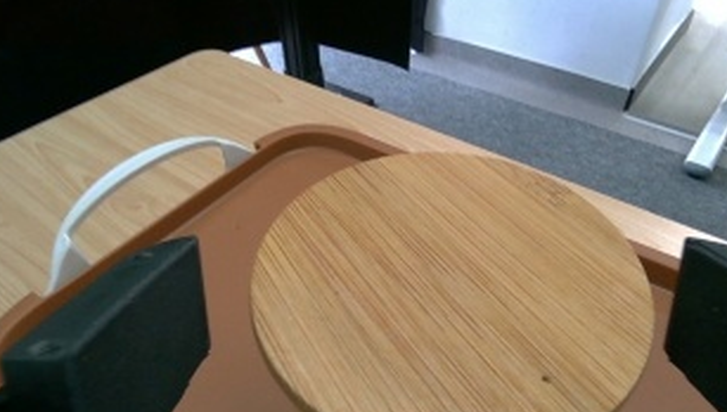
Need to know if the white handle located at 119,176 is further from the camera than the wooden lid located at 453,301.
yes
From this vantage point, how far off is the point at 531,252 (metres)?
around 0.089 m
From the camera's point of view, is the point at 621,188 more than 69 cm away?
yes
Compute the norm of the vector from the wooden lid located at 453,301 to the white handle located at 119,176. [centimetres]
around 16.3 cm
